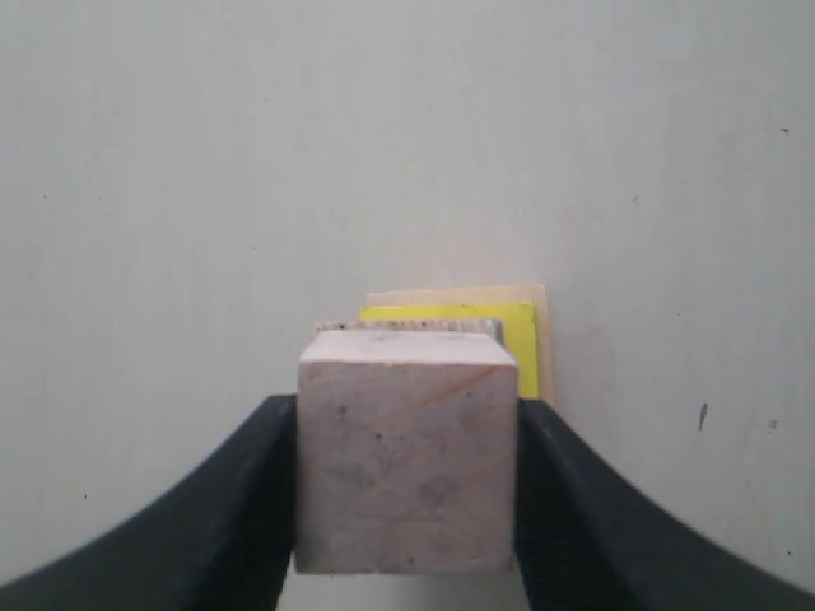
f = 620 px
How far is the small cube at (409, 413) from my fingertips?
1.5 cm
